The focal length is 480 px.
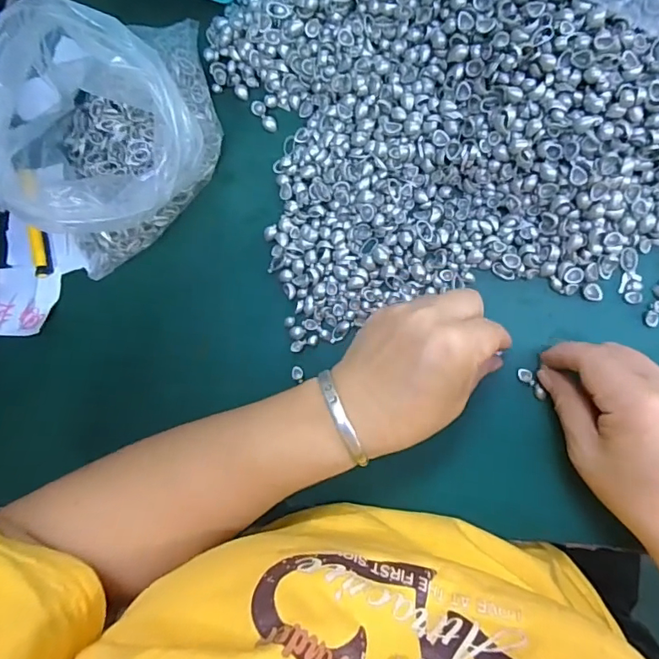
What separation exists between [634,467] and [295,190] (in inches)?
10.56

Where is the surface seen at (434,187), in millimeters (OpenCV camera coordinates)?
(73, -100, 319)

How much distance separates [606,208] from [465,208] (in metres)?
0.088

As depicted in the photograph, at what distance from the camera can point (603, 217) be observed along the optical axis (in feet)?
0.948

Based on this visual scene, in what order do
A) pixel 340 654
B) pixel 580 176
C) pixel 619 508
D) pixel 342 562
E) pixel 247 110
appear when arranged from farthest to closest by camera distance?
pixel 247 110 → pixel 580 176 → pixel 619 508 → pixel 342 562 → pixel 340 654

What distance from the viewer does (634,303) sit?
0.960 ft

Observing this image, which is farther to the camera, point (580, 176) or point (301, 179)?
point (301, 179)

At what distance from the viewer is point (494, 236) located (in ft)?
1.017

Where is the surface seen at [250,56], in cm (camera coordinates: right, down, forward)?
(-5.8, -20.5, 34.5)

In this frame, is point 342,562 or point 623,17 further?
point 623,17

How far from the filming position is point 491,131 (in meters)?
0.293

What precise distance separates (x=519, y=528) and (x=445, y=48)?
0.316m

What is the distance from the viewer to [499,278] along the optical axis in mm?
315

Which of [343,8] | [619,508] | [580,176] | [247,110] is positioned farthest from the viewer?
[247,110]

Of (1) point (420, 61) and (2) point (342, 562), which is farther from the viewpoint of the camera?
(1) point (420, 61)

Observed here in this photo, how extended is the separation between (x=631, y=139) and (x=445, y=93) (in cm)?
12.0

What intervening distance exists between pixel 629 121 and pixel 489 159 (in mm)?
86

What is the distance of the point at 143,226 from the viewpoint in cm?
35.9

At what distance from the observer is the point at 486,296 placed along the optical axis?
320 mm

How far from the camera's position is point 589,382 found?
0.251m

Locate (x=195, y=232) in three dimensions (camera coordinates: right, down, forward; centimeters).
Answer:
(-10.1, -7.7, 36.9)

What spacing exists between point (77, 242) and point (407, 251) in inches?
9.90

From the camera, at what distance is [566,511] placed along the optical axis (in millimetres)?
306
